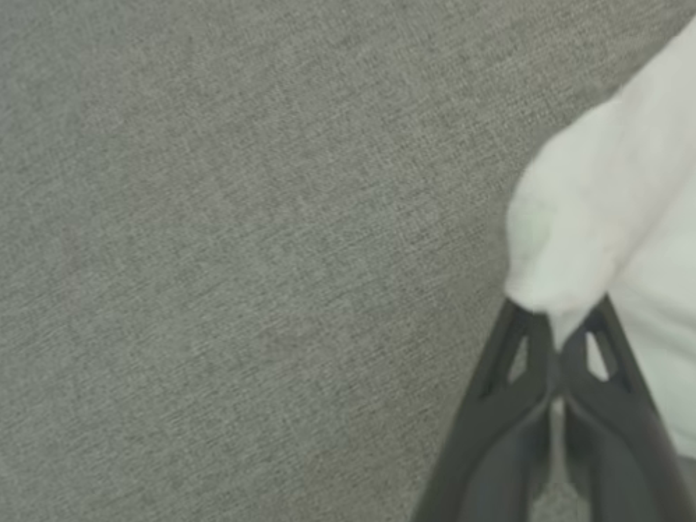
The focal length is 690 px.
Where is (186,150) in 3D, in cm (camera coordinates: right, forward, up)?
(-4.3, 20.3, 3.1)

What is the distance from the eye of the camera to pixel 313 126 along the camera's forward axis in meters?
0.188

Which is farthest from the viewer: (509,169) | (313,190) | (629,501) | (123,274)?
(123,274)

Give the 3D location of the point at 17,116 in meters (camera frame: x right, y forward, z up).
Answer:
(-0.095, 0.229, 0.043)

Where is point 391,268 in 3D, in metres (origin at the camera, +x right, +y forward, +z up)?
(0.011, 0.176, -0.002)

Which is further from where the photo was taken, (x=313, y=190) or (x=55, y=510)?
(x=55, y=510)

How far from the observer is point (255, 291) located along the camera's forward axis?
19.1cm

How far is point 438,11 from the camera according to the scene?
6.98 inches

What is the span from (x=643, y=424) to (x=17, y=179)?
20.4 centimetres

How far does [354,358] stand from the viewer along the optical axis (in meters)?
0.179

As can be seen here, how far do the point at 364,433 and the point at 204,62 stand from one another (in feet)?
0.364

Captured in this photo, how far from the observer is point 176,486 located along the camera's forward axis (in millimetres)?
197

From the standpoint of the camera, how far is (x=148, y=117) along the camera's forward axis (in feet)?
0.684

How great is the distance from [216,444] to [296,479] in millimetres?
24

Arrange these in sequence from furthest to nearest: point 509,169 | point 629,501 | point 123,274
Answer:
point 123,274 → point 509,169 → point 629,501

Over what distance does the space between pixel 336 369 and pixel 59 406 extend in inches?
3.27

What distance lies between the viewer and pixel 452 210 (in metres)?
0.171

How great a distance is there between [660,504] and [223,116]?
16.3 cm

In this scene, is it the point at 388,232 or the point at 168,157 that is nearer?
the point at 388,232

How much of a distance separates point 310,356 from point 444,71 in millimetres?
81

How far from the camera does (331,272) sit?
0.182 meters

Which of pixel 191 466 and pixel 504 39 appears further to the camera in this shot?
pixel 191 466

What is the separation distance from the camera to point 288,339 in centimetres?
18.6
